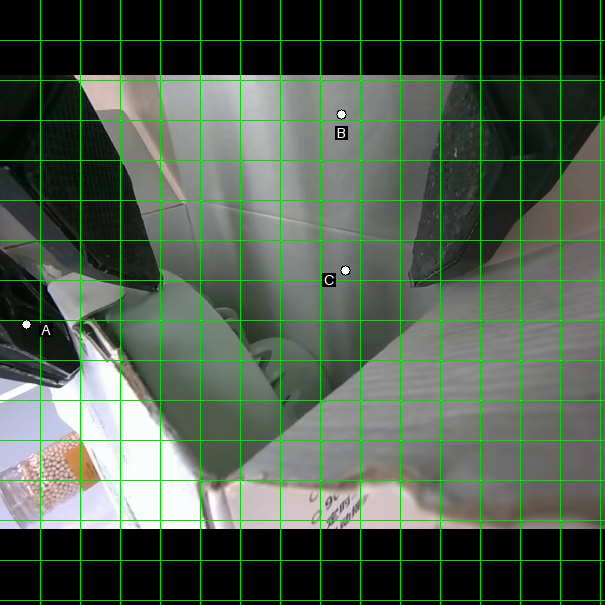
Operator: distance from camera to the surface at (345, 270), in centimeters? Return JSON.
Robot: {"answer_cm": 12.2}
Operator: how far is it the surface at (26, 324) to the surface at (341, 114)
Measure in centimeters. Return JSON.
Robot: {"answer_cm": 10.3}
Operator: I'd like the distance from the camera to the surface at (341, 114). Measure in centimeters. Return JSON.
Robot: {"answer_cm": 10.0}
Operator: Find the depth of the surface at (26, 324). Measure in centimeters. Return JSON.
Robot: {"answer_cm": 10.0}
